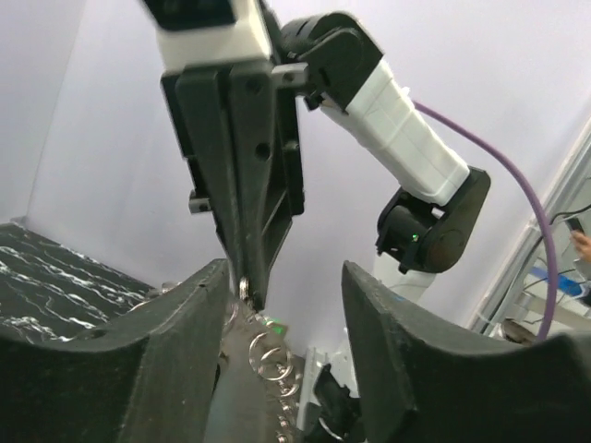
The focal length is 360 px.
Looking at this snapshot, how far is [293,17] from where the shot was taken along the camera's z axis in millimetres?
696

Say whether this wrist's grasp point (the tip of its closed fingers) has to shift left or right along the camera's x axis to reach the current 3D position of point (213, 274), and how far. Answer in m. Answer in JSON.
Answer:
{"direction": "left", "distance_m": 0.024}

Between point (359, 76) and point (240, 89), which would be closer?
point (240, 89)

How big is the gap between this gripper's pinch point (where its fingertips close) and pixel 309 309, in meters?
0.69

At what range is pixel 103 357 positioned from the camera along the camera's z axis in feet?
0.17

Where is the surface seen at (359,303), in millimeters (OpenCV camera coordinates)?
(23, 26, 118)

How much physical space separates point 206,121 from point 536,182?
2.459 ft

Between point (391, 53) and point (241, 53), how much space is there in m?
0.61

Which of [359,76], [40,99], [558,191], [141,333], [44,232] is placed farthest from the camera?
[44,232]

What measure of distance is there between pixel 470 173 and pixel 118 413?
0.42m

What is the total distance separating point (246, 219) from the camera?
18.5 centimetres

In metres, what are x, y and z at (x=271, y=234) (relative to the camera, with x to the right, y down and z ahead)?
(-0.010, 0.006, 0.215)

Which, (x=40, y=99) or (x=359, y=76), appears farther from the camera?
(x=40, y=99)

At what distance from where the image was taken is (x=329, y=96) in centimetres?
29.4

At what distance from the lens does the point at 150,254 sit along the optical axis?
83.2 cm

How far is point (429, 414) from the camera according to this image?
64 millimetres

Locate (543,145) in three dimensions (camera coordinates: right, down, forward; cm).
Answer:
(49.7, -15.5, 69.8)

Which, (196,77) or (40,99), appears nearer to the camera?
(196,77)

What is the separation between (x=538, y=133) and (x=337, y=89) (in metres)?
0.61

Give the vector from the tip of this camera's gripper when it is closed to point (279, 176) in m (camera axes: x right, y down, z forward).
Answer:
(-0.004, -0.048, 0.074)

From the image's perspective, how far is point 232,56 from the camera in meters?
0.19

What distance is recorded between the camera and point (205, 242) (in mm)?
810

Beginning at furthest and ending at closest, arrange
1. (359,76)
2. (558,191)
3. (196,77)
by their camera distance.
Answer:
(558,191)
(359,76)
(196,77)

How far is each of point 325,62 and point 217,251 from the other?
0.60 meters

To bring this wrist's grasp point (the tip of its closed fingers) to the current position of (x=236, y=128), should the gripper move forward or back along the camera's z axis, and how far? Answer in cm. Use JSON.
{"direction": "forward", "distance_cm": 3.9}

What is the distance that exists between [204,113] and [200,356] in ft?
0.41

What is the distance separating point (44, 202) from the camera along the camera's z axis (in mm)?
852
